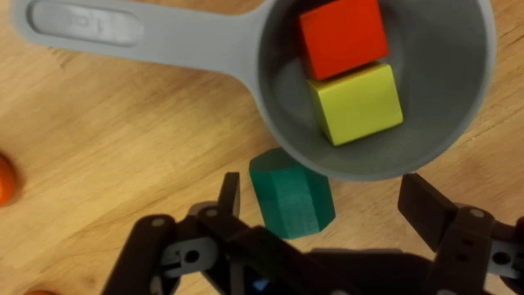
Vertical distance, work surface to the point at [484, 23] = 2.3 inches.
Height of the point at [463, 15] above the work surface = 2.0 inches.
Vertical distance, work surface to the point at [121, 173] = 0.0 inches.
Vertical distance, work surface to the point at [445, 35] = 1.6 inches.
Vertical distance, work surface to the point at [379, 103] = 1.3 inches.
